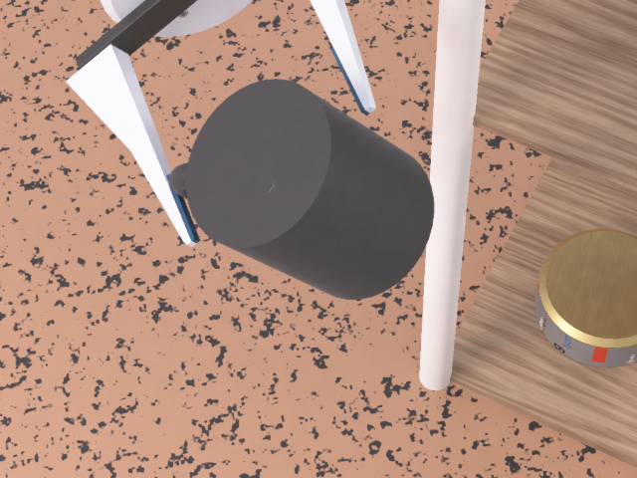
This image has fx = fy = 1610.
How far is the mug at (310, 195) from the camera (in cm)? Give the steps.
True span ≈ 10.3 cm
Edges: (202, 127), (415, 263)
Apparent span = √((415 - 202)² + (263 - 127)²) = 253 px
Distance = focal length × true span / apparent span = 1610 × 10.3 / 253 = 65.5 cm
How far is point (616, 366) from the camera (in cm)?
100.1
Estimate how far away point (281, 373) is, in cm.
101.8
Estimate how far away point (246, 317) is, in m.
1.040
